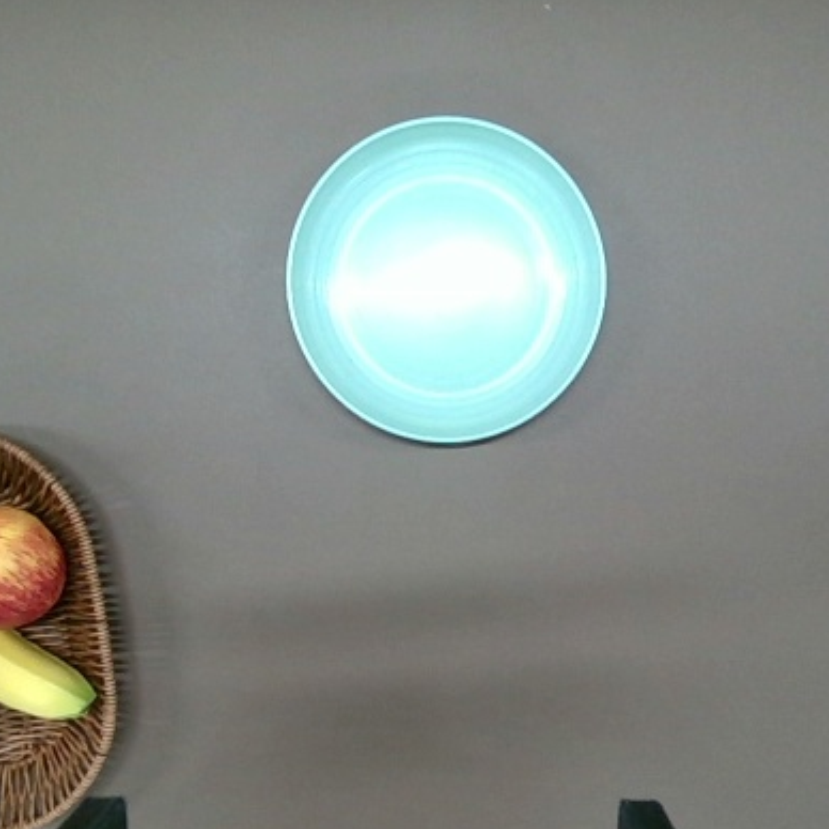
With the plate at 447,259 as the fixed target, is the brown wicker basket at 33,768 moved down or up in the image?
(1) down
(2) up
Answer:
(2)
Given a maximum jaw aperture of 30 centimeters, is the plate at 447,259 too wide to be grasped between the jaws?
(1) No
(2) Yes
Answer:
(1)
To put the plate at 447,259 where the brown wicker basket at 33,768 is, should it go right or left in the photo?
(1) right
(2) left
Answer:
(2)
